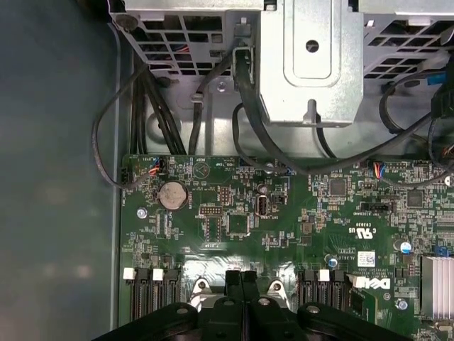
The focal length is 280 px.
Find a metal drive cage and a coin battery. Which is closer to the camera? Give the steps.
Metal drive cage: pixel (312, 57), depth ≈ 13.0 cm
Coin battery: pixel (171, 194), depth ≈ 20.5 cm
Compare the depths: 13.0 < 20.5
Closer to the camera: metal drive cage
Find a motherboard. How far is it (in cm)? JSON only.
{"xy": [234, 206], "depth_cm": 21.0}
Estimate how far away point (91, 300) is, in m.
0.17
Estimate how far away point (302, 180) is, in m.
0.21
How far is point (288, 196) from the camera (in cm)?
21.0
